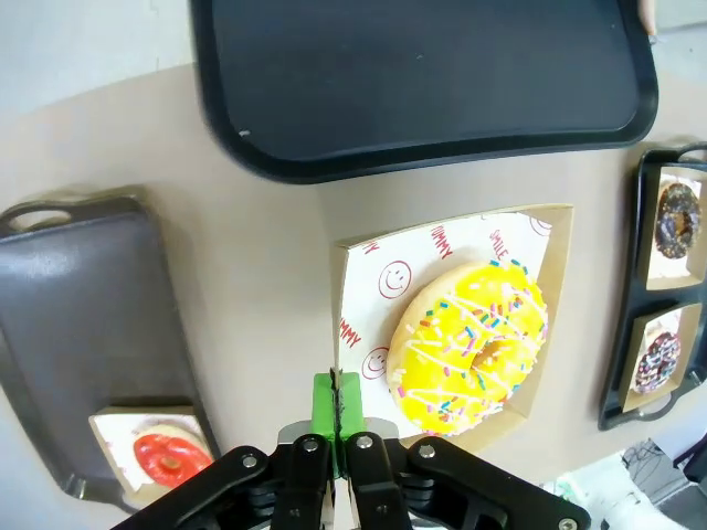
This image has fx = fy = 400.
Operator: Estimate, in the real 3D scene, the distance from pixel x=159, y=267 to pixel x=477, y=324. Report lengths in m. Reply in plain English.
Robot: Measured in 3D, the distance from pixel x=159, y=267 to pixel x=477, y=324 is 0.295 metres.
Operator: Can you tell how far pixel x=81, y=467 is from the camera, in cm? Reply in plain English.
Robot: The camera is separated from pixel x=81, y=467 by 40.8 centimetres.
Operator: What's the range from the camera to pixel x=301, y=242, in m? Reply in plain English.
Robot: Pixel x=301, y=242 has a depth from the camera of 0.357 metres.
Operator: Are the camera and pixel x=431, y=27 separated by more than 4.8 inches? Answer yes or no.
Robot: Yes
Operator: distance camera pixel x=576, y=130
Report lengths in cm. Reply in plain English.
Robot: From where the picture was taken, pixel x=576, y=130 is about 34.6 centimetres away.
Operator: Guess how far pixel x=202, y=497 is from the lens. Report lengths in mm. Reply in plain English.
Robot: The z-distance from the camera to pixel x=202, y=497 is 78 millimetres.
